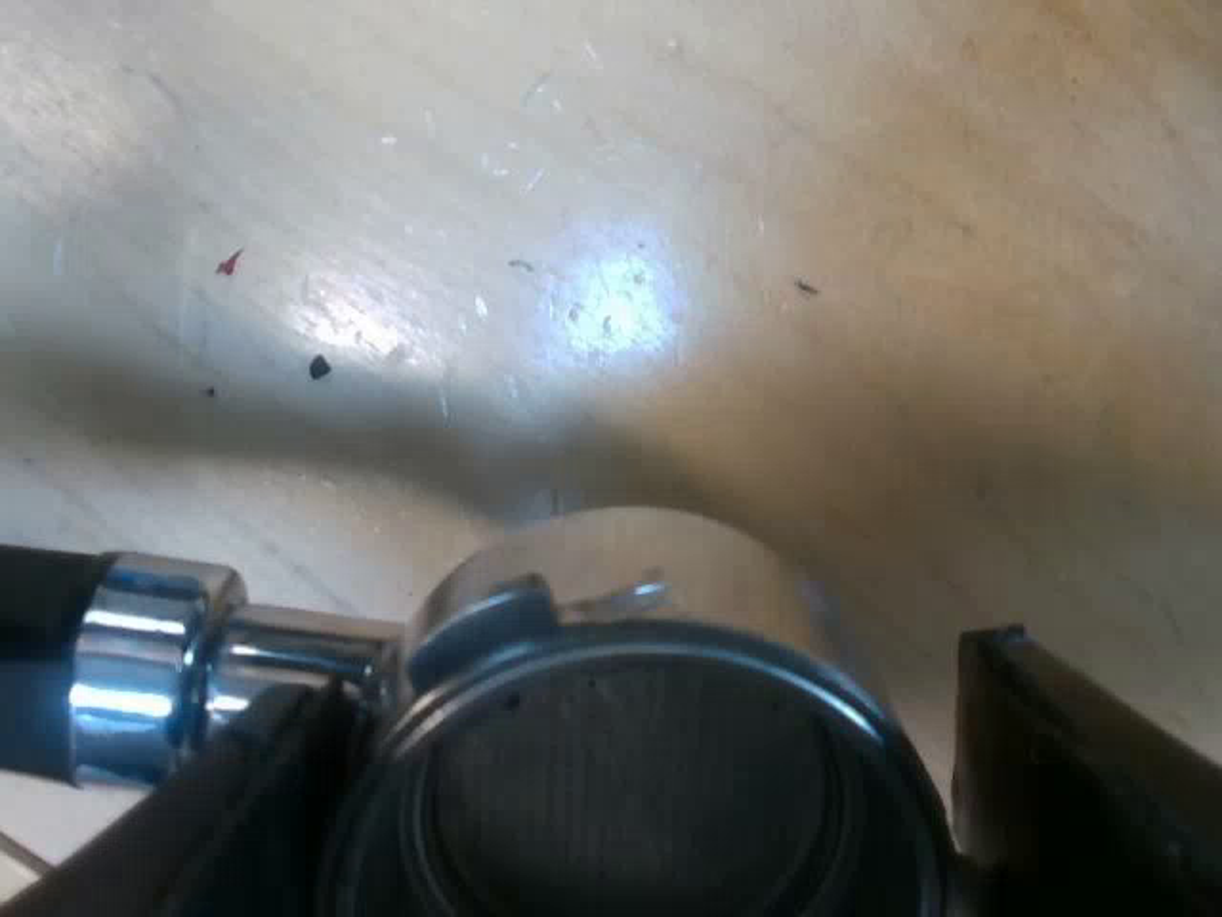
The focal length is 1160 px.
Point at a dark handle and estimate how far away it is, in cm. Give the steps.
Location: (48, 587)
Edges: (33, 773), (56, 552)
Span in pixels = √((56 - 33)² + (773 - 552)²) = 222 px
Real span ≈ 2.4 cm
Distance = focal length × real span / span in pixels = 1160 × 2.4 / 222 = 12.5 cm
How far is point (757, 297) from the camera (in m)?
0.192
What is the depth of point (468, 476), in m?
0.205
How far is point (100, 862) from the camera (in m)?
0.081
